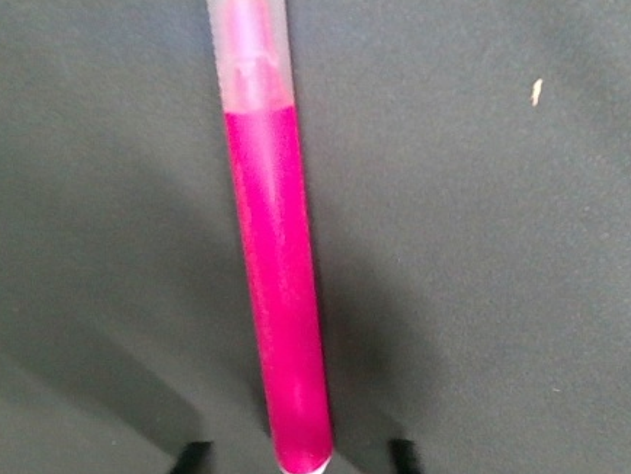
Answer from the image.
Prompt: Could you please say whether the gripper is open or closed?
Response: The gripper is open.

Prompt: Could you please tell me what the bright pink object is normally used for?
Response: Writing or marking.

Prompt: how far is it the pink marker at pixel (x=274, y=276) to the spot at (x=291, y=304)
Measure in mm. Leave out the unit.
Response: 8

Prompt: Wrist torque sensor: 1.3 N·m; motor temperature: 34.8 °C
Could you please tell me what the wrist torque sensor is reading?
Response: The wrist torque sensor is reading 1.3 N·m.

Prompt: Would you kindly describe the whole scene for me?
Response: A bright pink pen or marker with a translucent cap lies on a plain dark grey surface. A small pale fleck sits on the surface at the upper right. Two dark gripper tips are just visible at the bottom edge, and soft shadows fall across the surface.

